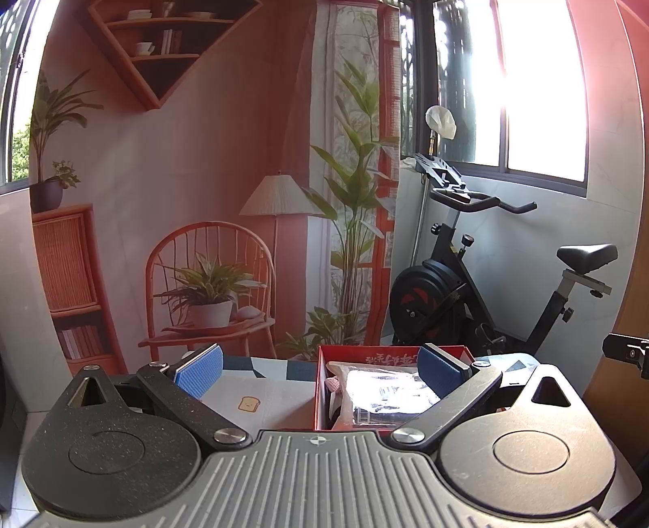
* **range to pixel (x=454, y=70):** 145.4 centimetres
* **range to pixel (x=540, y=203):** 105.6 centimetres
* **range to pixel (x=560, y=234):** 98.4 centimetres
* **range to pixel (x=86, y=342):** 71.0 centimetres
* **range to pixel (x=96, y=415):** 5.6 centimetres
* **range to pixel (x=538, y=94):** 104.0 centimetres
